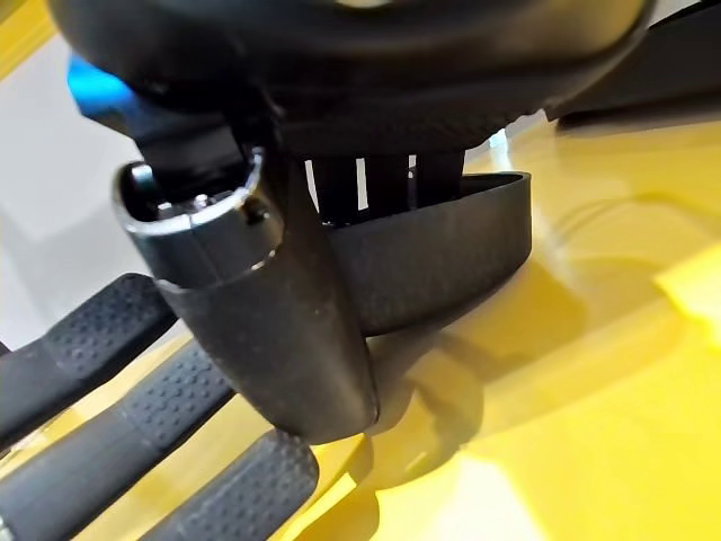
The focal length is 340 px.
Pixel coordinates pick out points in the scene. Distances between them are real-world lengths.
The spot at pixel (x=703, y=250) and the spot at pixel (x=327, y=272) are 9.7 cm apart.
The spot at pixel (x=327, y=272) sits 6.5 cm from the camera.
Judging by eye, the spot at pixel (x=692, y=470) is 5.2 cm from the camera.
